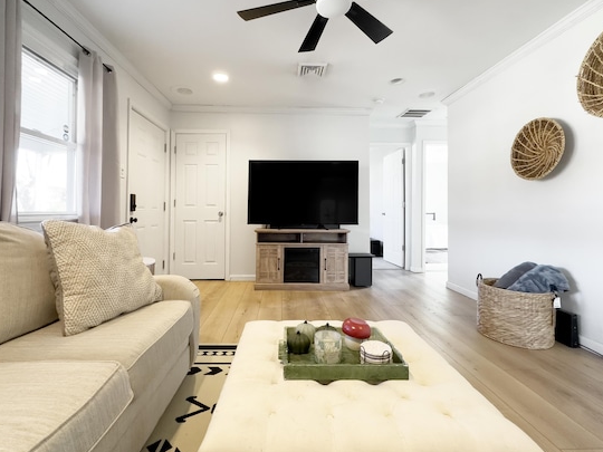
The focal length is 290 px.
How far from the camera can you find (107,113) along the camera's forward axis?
7.71 feet

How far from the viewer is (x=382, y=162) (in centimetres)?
624

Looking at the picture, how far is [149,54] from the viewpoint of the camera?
2.63 metres

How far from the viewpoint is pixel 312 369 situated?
0.93 m

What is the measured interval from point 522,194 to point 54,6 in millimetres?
3951

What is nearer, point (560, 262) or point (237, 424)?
point (237, 424)

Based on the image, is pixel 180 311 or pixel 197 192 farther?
pixel 197 192

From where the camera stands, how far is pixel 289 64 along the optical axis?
2783 mm

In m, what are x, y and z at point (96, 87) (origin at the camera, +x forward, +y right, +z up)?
(2.22, -1.63, 1.11)

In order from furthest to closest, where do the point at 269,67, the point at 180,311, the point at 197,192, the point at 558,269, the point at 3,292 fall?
1. the point at 197,192
2. the point at 269,67
3. the point at 558,269
4. the point at 180,311
5. the point at 3,292

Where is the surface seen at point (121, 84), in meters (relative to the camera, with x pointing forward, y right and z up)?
(2.74, -1.77, 1.39)

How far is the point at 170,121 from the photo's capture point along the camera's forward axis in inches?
153

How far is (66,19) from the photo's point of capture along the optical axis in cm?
204

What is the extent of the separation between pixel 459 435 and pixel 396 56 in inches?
115

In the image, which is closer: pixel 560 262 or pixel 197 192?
pixel 560 262

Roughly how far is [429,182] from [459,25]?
6.00 m

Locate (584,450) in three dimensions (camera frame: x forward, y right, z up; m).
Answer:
(1.16, 1.11, -0.88)

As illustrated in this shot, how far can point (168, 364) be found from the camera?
4.05 feet

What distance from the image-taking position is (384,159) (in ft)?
18.6

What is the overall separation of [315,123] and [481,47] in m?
2.04

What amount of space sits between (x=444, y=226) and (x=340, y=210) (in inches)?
200

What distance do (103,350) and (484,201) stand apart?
3.38 metres

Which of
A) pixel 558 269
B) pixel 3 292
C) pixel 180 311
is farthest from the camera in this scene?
pixel 558 269
